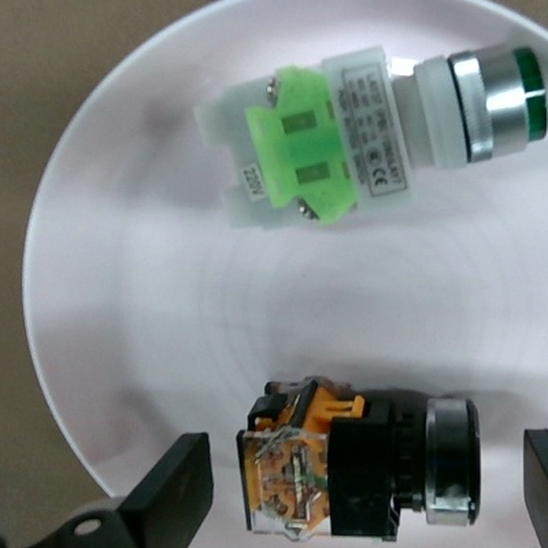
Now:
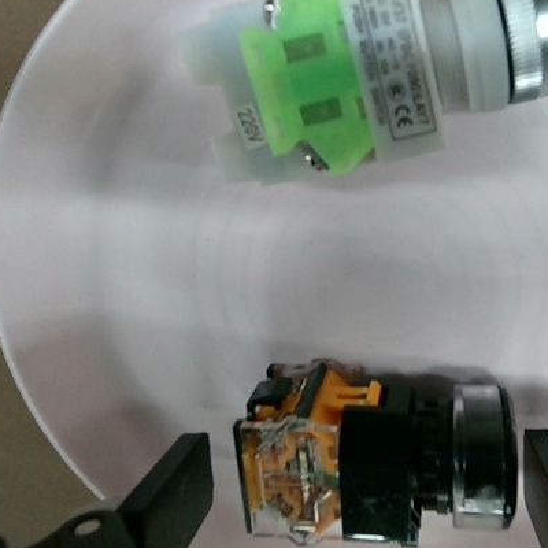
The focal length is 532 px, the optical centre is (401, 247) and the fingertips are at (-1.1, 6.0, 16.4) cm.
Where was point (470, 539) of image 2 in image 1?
[442, 533]
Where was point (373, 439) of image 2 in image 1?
[357, 447]
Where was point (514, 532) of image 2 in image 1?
[480, 526]
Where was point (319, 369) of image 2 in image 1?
[311, 386]
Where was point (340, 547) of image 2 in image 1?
[328, 542]
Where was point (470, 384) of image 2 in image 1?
[442, 398]
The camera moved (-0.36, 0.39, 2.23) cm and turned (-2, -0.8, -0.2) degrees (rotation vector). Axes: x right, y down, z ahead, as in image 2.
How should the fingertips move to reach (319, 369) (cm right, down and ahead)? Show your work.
In image 1: (311, 386)
Lens distortion: small
Without the rotation = (311, 386) rotated by (2, 0.8, 0.2) degrees = (319, 366)
Shift in y = 366 - 369 = -3 px, too small to triangulate
Depth ≈ 14.4 cm
Right of the camera = (x - centre x) · depth / focal length = (319 - 401) · 14.4 / 532 = -2.2 cm
Down from the camera = (y - centre y) · depth / focal length = (369 - 247) · 14.4 / 532 = 3.3 cm
From the fingertips = (right, down, depth) - fingertips = (-2.2, 3.3, 14.4) - (-1.1, 6.0, 16.4) = (-1.1, -2.7, -2.0) cm
Would the fingertips close on that exact spot? no
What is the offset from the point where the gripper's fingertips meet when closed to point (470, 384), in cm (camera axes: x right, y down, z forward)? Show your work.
In image 1: (442, 398)
Lens distortion: small
Without the rotation = (442, 398) rotated by (2, 0.8, 0.2) degrees = (449, 378)
Shift in x = 449 - 470 = -21 px
Pixels from centre = 449 - 401 = 48 px
Depth = (focal length · move right - pixels from centre · move ahead) / shift = (532 · (-0.36) - 48 · 2.23) / (-21) = (-191.52 - 107.04) / (-21) = -298.56 / (-21) = 14.2 cm
Right of the camera = (x - centre x) · depth / focal length = (470 - 401) · 14.2 / 532 = 1.8 cm
Down from the camera = (y - centre y) · depth / focal length = (384 - 247) · 14.2 / 532 = 3.7 cm
From the fingertips = (right, down, depth) - fingertips = (1.8, 3.7, 14.2) - (-1.1, 6.0, 16.4) = (2.9, -2.3, -2.2) cm
Would the fingertips close on that exact spot? no
